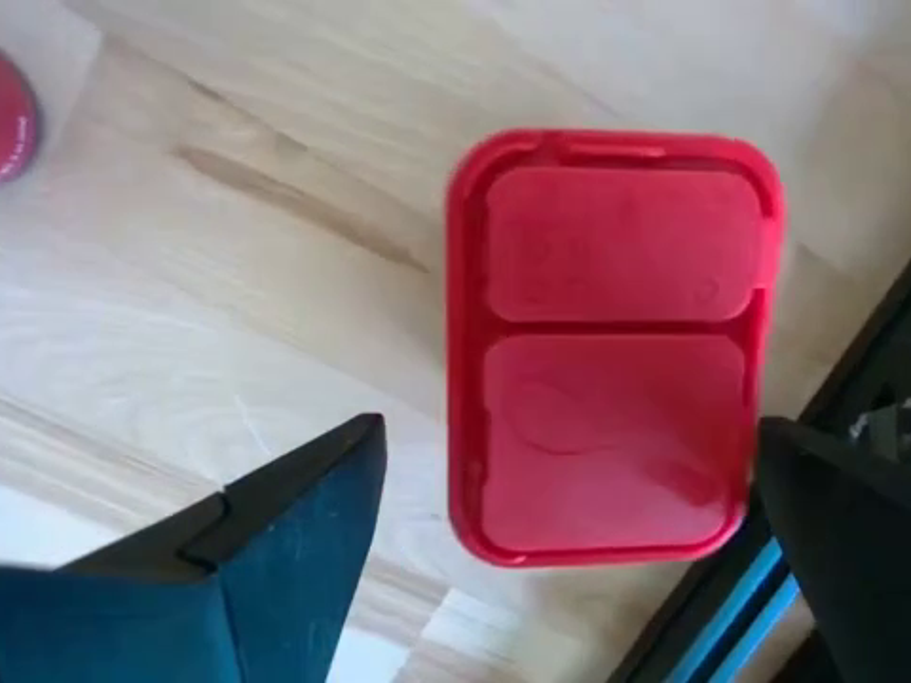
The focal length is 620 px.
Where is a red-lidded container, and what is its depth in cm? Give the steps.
Pixel: (617, 226)
Endpoints: (614, 133), (614, 560)
Size in pixels = 560 - 133 = 427 px
True size ~ 6.4 cm
Distance = focal length * true size / size in pixels = 620 * 6.4 / 427 = 9.3 cm
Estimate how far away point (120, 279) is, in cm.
15.4
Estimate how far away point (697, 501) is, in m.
0.096
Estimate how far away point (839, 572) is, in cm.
8.3
